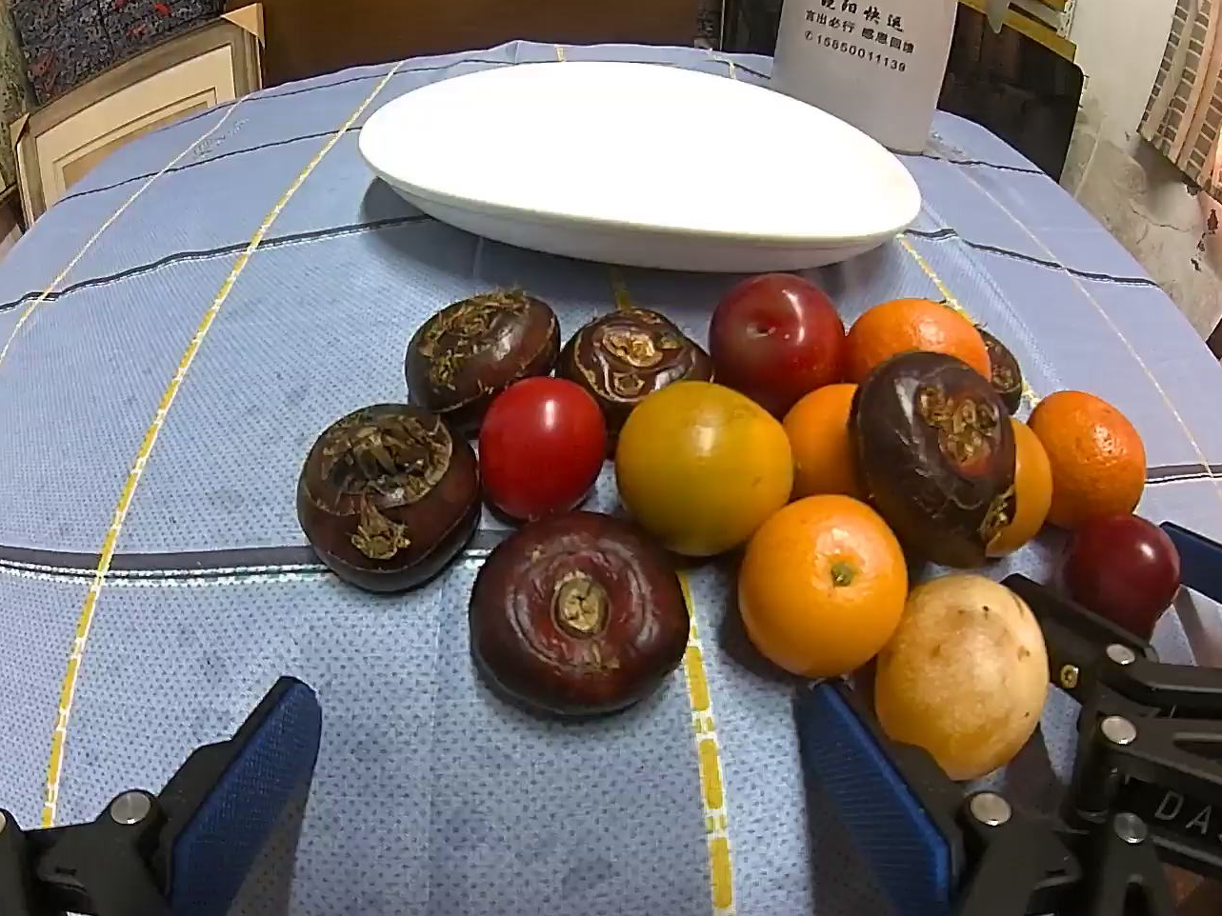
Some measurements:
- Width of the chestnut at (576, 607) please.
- ~39 millimetres
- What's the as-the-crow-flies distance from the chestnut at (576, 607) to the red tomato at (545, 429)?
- ~38 millimetres
